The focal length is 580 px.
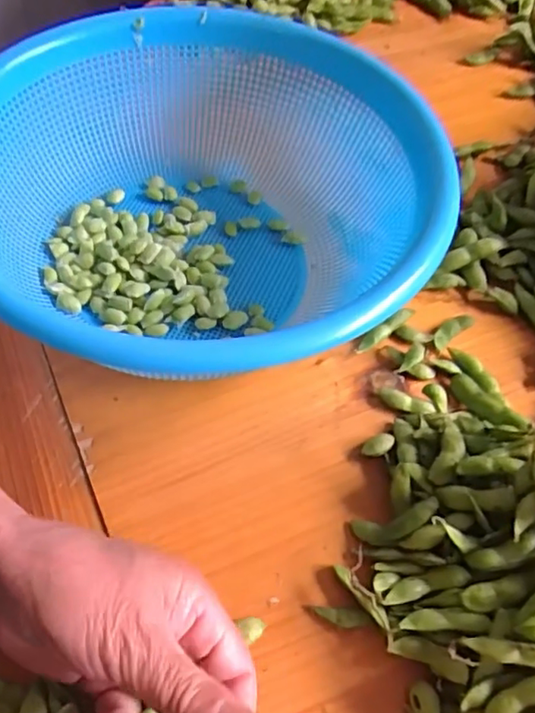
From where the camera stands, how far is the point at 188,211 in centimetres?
42.0

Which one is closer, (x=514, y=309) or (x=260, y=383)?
(x=260, y=383)

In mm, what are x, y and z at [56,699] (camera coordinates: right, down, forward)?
(-95, 155, 228)

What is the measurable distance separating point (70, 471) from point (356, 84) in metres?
0.30

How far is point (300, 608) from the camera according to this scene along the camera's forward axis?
0.28 metres

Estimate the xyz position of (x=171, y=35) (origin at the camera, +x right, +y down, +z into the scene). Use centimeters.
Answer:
(-7.1, -20.8, 41.6)

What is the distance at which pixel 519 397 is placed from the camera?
15.13 inches

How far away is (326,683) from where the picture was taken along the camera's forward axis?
26.3 cm

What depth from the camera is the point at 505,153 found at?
20.57 inches

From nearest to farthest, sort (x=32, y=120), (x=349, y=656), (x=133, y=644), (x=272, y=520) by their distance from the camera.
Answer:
1. (x=133, y=644)
2. (x=349, y=656)
3. (x=272, y=520)
4. (x=32, y=120)

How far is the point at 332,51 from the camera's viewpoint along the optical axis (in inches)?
15.90

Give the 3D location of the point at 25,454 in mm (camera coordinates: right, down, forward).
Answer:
(-141, 59, 309)

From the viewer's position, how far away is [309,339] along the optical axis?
0.885ft

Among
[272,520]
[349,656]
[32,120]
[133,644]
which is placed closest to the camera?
[133,644]

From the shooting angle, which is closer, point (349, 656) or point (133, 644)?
point (133, 644)

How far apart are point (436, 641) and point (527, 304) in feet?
0.78

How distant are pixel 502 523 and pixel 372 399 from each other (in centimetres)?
10.4

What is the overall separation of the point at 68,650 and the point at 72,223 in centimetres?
29.1

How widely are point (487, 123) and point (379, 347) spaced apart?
272mm

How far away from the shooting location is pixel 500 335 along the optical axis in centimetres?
41.3

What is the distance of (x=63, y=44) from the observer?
0.39m

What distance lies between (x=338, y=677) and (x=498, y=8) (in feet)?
2.15

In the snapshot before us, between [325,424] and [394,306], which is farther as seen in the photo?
[325,424]
